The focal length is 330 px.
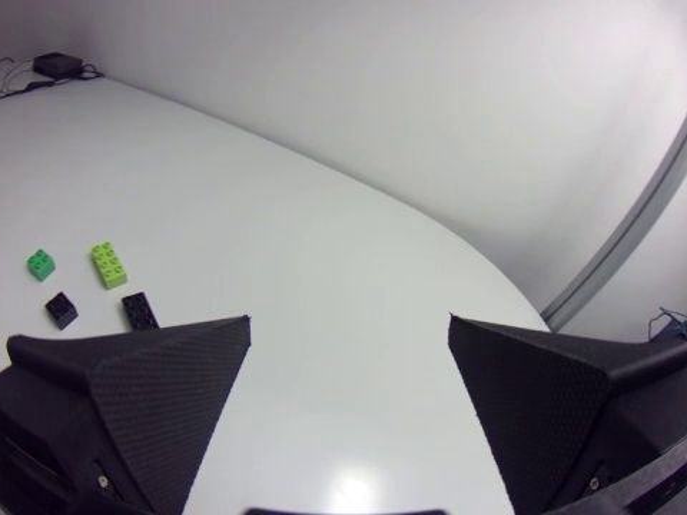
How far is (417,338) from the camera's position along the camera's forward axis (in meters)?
0.483

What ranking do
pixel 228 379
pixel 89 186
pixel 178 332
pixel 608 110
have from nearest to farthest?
pixel 178 332 → pixel 228 379 → pixel 89 186 → pixel 608 110

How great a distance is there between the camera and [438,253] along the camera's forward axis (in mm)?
699

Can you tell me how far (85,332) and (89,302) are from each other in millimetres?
44

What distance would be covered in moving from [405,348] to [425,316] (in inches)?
3.56

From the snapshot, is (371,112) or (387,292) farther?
(371,112)

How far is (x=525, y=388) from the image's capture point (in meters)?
0.066

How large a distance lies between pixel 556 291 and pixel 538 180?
15.94 inches

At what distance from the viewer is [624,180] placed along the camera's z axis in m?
0.636

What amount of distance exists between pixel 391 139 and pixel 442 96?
0.165 metres

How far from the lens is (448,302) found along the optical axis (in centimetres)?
57.9

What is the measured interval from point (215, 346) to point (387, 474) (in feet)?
1.051

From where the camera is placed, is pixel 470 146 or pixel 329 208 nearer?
pixel 329 208

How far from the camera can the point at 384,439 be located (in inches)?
13.29

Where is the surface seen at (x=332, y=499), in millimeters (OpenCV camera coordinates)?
(-13, 247, 264)

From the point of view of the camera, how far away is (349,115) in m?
0.729

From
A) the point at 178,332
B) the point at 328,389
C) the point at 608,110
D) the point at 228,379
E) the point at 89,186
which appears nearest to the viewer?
the point at 178,332

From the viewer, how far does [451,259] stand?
700 millimetres

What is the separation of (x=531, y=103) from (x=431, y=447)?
0.730 m

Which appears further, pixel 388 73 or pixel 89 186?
pixel 388 73

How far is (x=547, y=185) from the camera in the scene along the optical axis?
2.341 ft

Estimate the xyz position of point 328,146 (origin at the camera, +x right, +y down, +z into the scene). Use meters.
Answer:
(-0.039, -0.279, 0.789)

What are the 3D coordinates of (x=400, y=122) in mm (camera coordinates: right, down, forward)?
(132, -318, 714)
